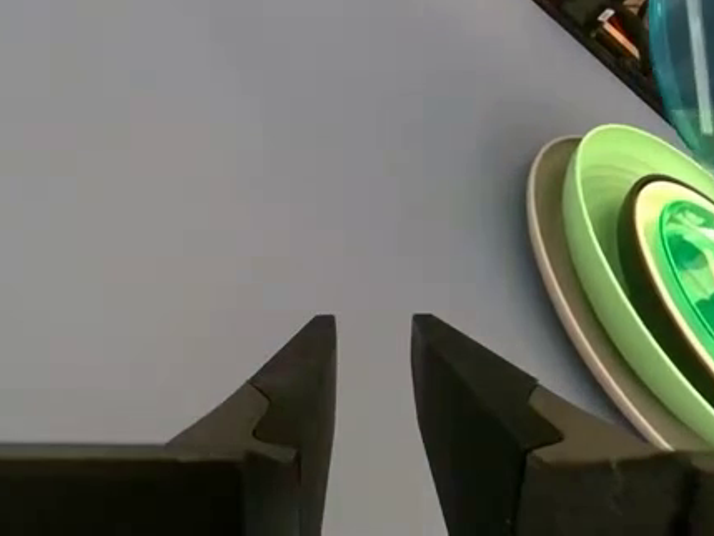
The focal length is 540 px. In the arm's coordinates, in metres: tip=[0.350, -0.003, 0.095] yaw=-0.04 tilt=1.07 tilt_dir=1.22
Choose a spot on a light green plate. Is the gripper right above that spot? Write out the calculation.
Light green plate: pixel (611, 202)
Where the gripper would land: (207, 458)
Error right in the picture ≈ 0.235 m
Error up in the picture ≈ 0.179 m
Picture right, in the arm's axes = (cos(yaw), sin(yaw)) = (cos(-0.04), sin(-0.04)) = (0.999, -0.040)
Picture up, in the arm's axes = (-sin(yaw), cos(yaw)) = (0.040, 0.999)
Move = error right · picture right + error up · picture up = 0.235 · (0.999, -0.040) + 0.179 · (0.040, 0.999) = (0.242, 0.169) m
Target = tip + move = (0.350, -0.003) + (0.242, 0.169) = (0.592, 0.166) m
Distance to move = √(0.242² + 0.169²) = 0.295 m
Lined up (within 0.02 m)? 0.295 ≥ 0.02, so no
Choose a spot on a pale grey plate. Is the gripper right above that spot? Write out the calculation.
Pale grey plate: pixel (575, 297)
Where the gripper would land: (207, 458)
Error right in the picture ≈ 0.178 m
Error up in the picture ≈ 0.096 m
Picture right, in the arm's axes = (cos(yaw), sin(yaw)) = (cos(-0.04), sin(-0.04)) = (0.999, -0.040)
Picture up, in the arm's axes = (-sin(yaw), cos(yaw)) = (0.040, 0.999)
Move = error right · picture right + error up · picture up = 0.178 · (0.999, -0.040) + 0.096 · (0.040, 0.999) = (0.182, 0.089) m
Target = tip + move = (0.350, -0.003) + (0.182, 0.089) = (0.532, 0.086) m
Distance to move = √(0.182² + 0.089²) = 0.203 m
Lined up (within 0.02 m)? 0.203 ≥ 0.02, so no
